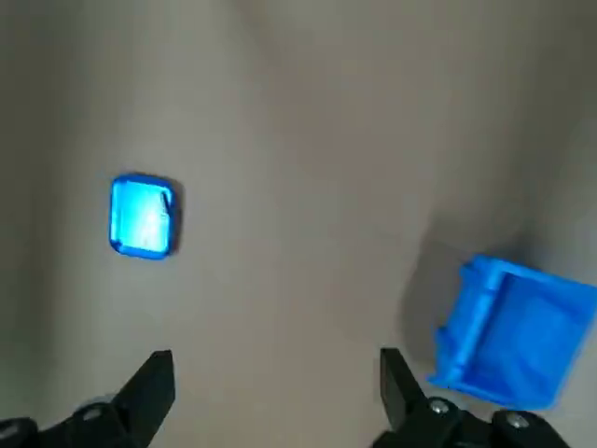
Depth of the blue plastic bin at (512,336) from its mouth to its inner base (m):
0.08 metres
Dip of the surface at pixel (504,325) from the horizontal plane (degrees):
1°
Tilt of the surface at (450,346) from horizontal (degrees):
84°
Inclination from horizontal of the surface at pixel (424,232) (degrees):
0°
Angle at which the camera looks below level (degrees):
78°
